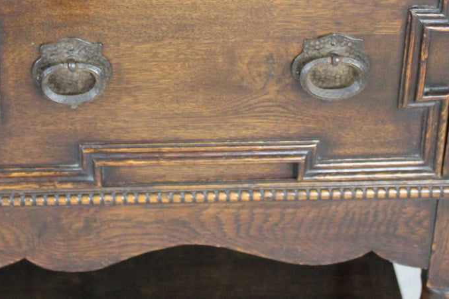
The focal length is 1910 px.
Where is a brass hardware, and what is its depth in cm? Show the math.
Location: (71, 71)
Edge pixels: (30, 72), (112, 70)
Span in the image = sqrt((112 - 30)**2 + (72 - 70)**2) = 82 px
Actual span ~ 7.6 cm
Distance = focal length * actual span / span in the image = 1910 * 7.6 / 82 = 177.0 cm
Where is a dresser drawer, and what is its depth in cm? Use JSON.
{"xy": [201, 58], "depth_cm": 178.7}
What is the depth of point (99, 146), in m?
1.834
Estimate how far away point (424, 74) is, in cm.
179.0
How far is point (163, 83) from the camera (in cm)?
179.9
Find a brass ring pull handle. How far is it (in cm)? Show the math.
Location: (331, 66)
Edge pixels: (291, 68), (369, 64)
Span in the image = sqrt((369 - 291)**2 + (68 - 64)**2) = 78 px
Actual span ~ 7.2 cm
Distance = focal length * actual span / span in the image = 1910 * 7.2 / 78 = 176.3 cm
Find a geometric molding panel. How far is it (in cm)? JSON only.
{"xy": [186, 157], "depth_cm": 184.1}
